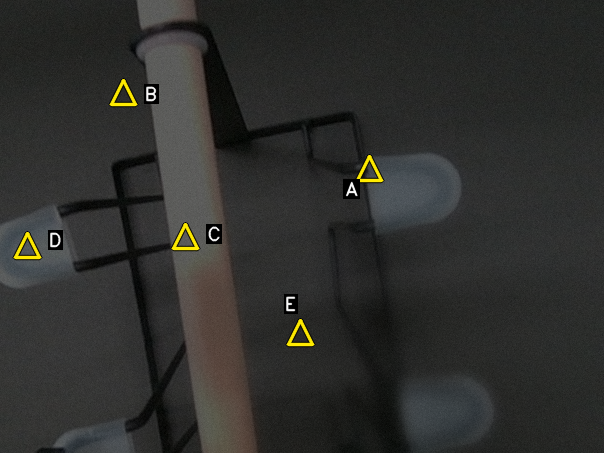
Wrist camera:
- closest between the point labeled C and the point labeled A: point labeled C
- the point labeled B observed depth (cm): 31
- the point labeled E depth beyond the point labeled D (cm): 16
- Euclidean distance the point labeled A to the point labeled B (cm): 20
